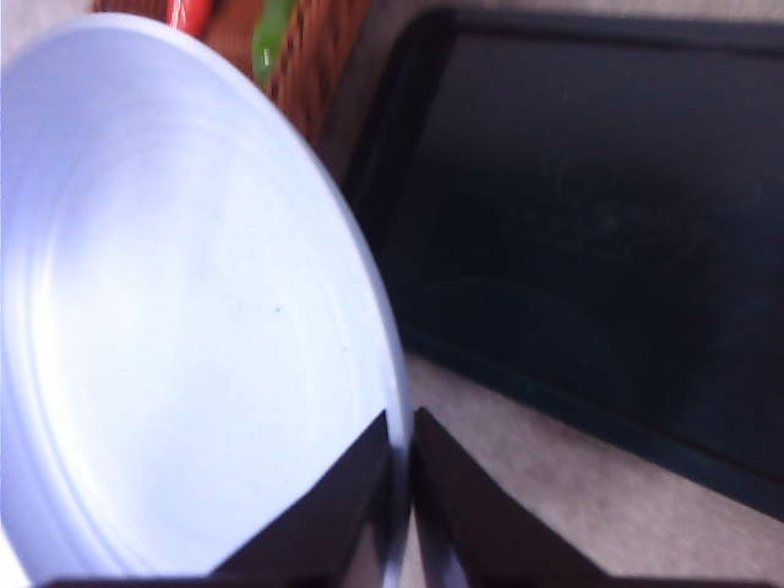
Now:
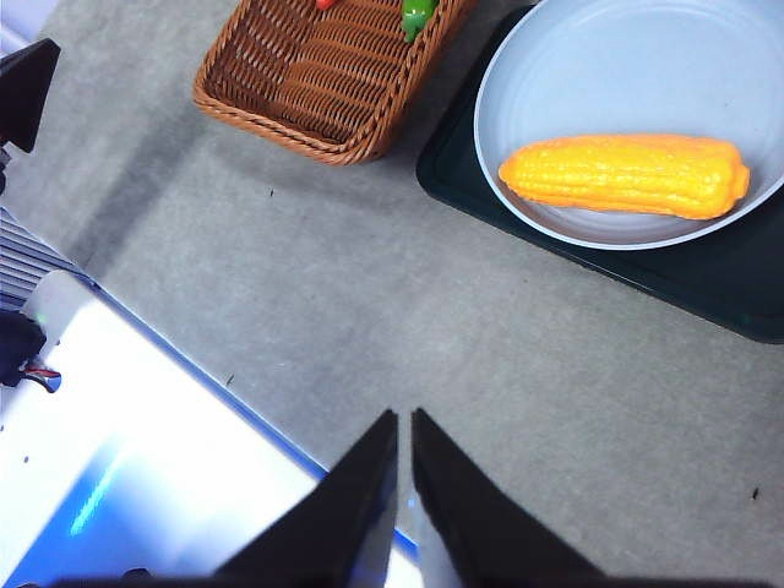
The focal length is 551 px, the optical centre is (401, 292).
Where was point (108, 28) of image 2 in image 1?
out of view
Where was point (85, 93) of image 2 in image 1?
out of view
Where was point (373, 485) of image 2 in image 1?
on the gripper
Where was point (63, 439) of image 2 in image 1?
out of view
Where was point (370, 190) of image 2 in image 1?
hidden
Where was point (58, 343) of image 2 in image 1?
out of view
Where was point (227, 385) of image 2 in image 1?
out of view
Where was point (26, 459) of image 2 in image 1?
out of view
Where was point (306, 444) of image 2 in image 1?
out of view
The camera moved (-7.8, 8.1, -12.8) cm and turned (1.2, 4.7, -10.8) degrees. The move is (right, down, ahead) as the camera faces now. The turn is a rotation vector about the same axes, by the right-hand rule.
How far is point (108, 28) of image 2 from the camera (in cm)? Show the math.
Match in image 1: out of view, so can't triangulate
Depth by eye ≈ 65.0 cm
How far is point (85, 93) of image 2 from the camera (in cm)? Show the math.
Match in image 1: out of view, so can't triangulate
Depth by eye ≈ 62.7 cm
